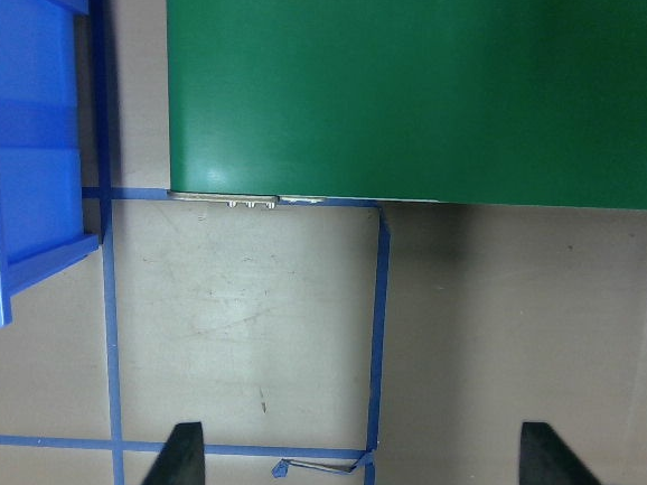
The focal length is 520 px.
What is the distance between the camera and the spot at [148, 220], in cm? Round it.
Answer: 45cm.
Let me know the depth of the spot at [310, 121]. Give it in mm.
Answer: 366mm.
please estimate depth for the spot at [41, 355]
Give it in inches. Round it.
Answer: 19in.
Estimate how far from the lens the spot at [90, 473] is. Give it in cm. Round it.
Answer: 50cm.
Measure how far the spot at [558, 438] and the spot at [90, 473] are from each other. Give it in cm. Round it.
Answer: 49cm.
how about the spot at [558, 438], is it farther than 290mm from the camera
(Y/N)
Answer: N.
